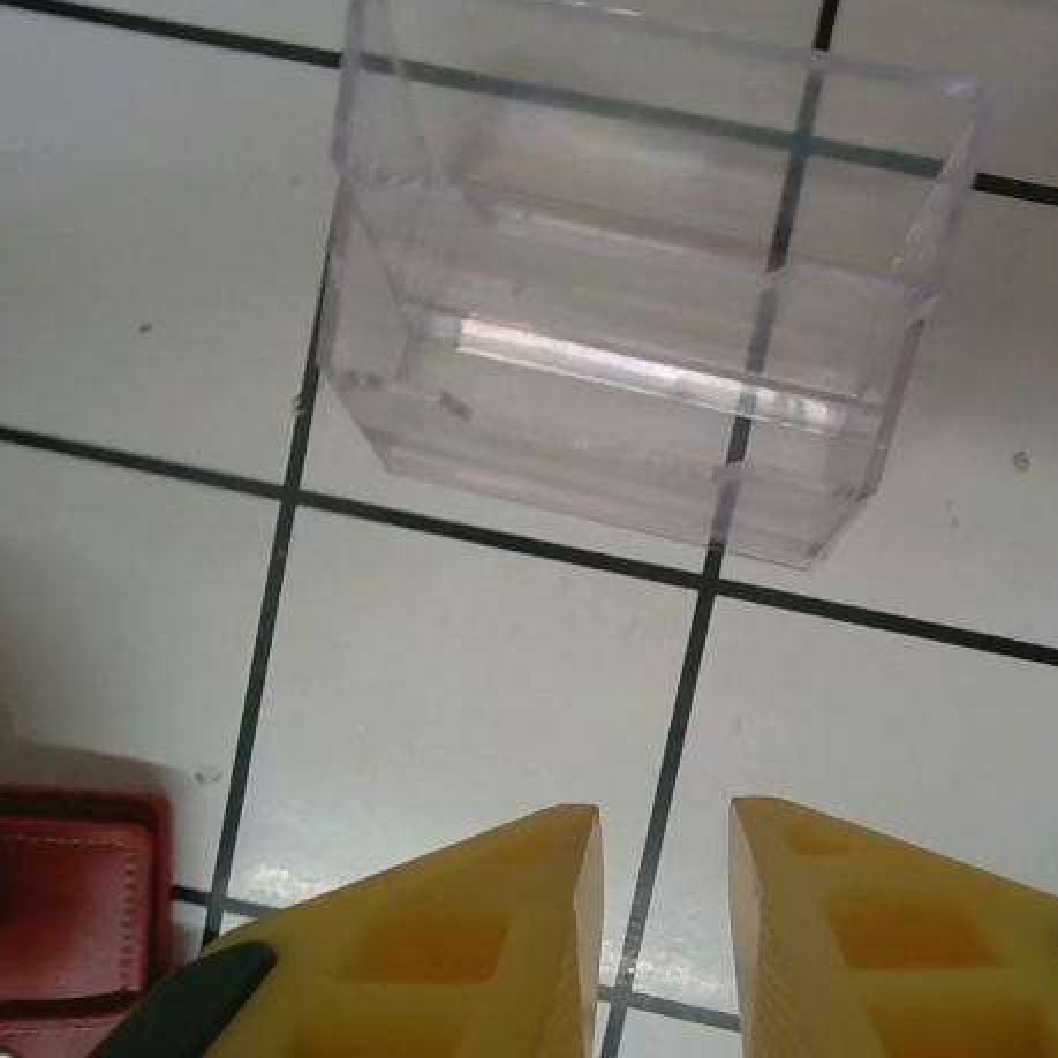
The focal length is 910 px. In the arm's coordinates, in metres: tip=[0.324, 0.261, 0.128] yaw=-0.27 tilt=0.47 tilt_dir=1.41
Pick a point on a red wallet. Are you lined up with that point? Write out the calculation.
Red wallet: pixel (74, 863)
Going straight down, the gripper lands at: (689, 667)
Gap right in the image ≈ -0.142 m
Gap up in the image ≈ -0.042 m
Image right, in the arm's axes = (cos(yaw), sin(yaw)) = (cos(-0.27), sin(-0.27)) = (0.964, -0.267)
Image up, in the arm's axes = (-sin(yaw), cos(yaw)) = (0.267, 0.964)
Move = gap right * image right + gap up * image up = -0.142 * (0.964, -0.267) + (-0.042) * (0.267, 0.964) = (-0.148, -0.003) m
Target = tip + move = (0.324, 0.261) + (-0.148, -0.003) = (0.176, 0.258) m
Length of the move = sqrt((-0.148)^2 + (-0.003)^2) = 0.148 m
Lined up (within 0.02 m)? 0.148 >= 0.02, so no
